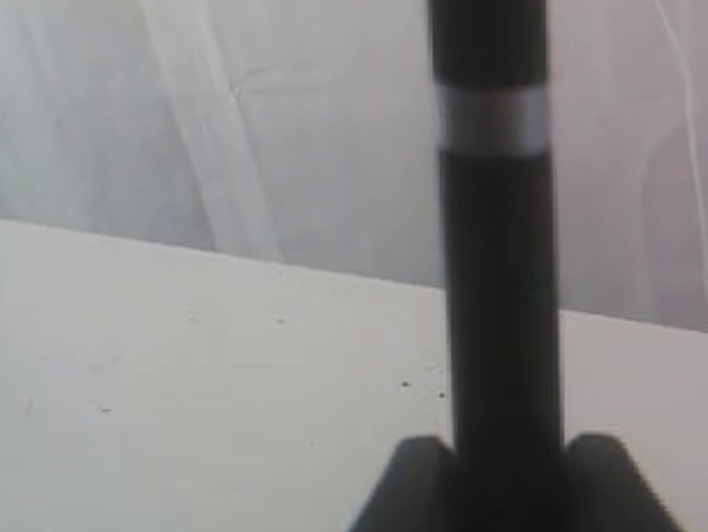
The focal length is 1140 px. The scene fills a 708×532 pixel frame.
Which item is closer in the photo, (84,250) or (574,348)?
(574,348)

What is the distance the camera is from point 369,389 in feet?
1.75

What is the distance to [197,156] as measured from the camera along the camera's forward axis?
32.28 inches

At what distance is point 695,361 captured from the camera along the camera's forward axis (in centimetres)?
50.3

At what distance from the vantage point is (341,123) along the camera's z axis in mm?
724

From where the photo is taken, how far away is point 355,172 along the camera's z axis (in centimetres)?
73.8

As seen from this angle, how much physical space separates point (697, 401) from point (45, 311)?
1.203 ft

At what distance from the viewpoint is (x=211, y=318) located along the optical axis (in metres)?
0.62

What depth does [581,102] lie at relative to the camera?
612 mm

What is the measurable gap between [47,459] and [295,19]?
30.8cm

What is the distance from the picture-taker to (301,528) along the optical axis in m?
0.46

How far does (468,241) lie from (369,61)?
602mm

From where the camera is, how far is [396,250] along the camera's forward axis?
2.462 ft

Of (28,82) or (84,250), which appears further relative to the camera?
(28,82)

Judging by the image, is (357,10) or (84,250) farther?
(84,250)

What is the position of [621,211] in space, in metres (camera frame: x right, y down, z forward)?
(0.151, -0.031, 0.633)

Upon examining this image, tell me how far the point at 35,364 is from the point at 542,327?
21.47 inches

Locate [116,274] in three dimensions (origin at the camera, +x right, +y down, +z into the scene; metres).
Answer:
(-0.136, 0.004, 0.686)

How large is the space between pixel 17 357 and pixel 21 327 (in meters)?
0.03

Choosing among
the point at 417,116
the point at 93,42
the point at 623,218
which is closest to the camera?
the point at 623,218

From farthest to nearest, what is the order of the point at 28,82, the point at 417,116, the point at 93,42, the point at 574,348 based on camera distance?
the point at 28,82 → the point at 93,42 → the point at 417,116 → the point at 574,348

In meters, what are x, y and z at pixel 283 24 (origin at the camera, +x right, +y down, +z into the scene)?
(-0.043, -0.150, 0.711)

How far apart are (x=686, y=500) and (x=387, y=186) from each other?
1.138 feet
